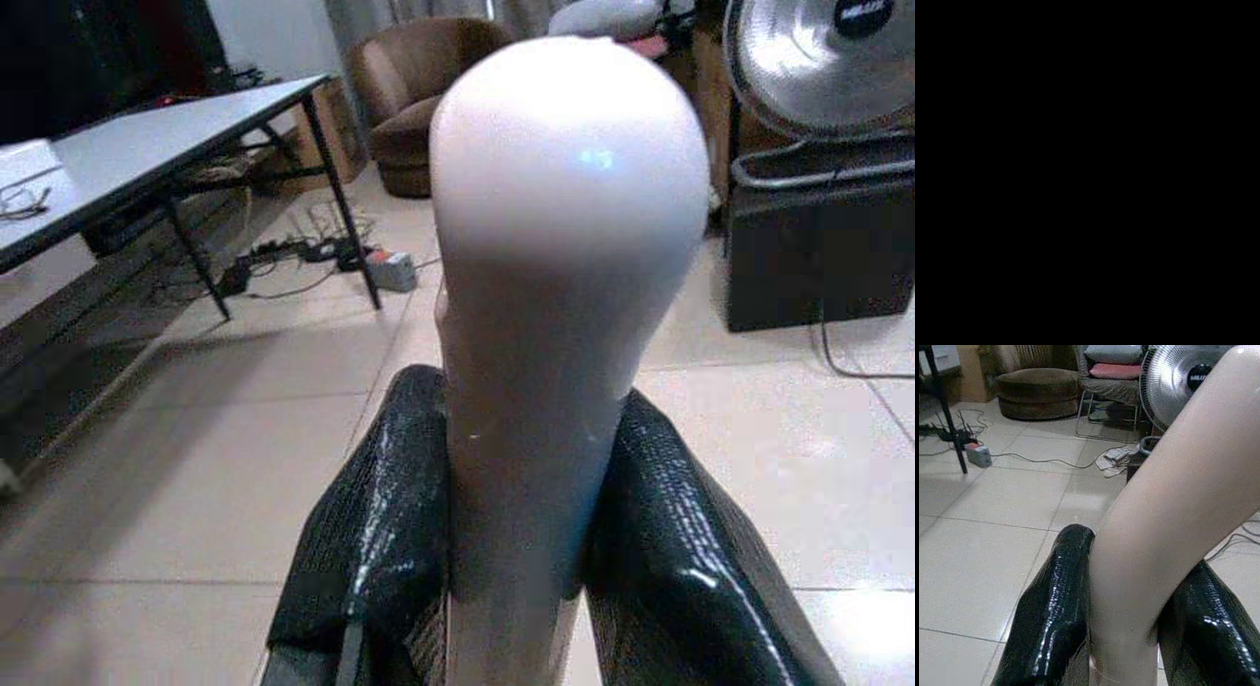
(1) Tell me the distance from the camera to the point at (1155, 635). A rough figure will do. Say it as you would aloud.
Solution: Seventy-six millimetres
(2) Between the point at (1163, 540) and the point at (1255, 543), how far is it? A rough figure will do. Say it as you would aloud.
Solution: One thousand two hundred sixty-seven millimetres
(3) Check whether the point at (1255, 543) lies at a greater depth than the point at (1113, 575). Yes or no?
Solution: Yes
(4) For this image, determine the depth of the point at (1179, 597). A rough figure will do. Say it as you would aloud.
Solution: Sixty-two millimetres
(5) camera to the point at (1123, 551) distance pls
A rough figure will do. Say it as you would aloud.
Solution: Sixty-five millimetres
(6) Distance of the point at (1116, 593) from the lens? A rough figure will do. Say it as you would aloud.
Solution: Sixty-seven millimetres
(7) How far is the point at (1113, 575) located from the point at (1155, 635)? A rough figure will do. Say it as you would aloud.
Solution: Twenty-three millimetres
